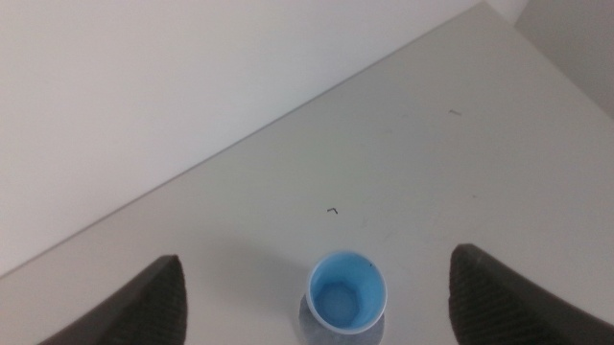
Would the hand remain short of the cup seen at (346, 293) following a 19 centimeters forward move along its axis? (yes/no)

Yes

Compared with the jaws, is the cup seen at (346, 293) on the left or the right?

right

